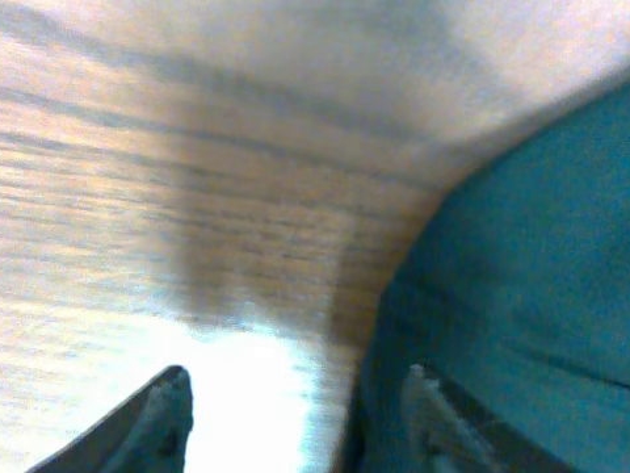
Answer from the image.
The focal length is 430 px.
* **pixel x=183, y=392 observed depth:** 0.09 meters
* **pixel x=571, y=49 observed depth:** 0.14 meters
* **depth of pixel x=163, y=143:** 0.13 meters
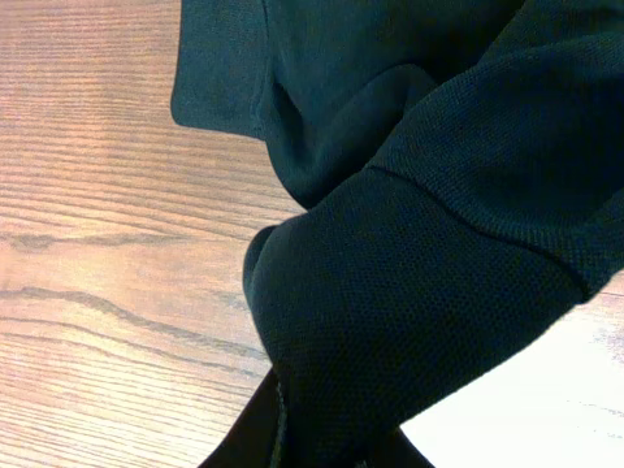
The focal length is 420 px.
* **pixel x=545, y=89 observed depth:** 0.15 meters
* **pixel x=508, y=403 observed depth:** 0.24 meters
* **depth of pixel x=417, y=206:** 0.12 meters
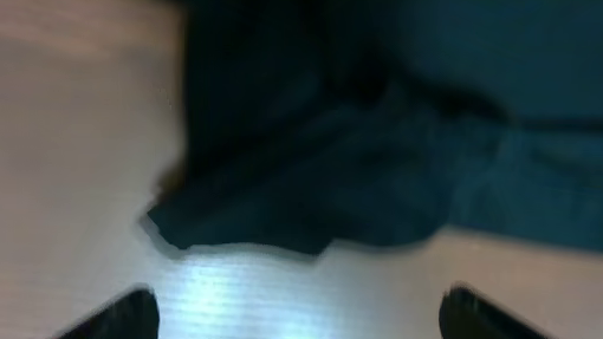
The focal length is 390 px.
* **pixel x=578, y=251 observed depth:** 0.24 meters
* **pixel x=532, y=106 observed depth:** 0.22 meters
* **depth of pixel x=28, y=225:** 0.19 meters
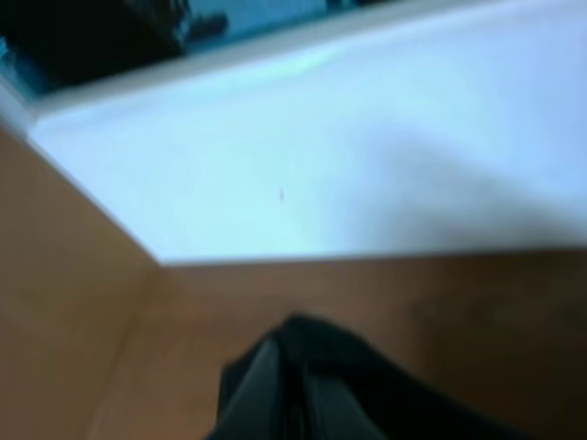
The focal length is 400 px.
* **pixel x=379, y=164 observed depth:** 0.50 meters
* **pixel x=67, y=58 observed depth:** 0.51 meters
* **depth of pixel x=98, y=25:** 0.47 meters
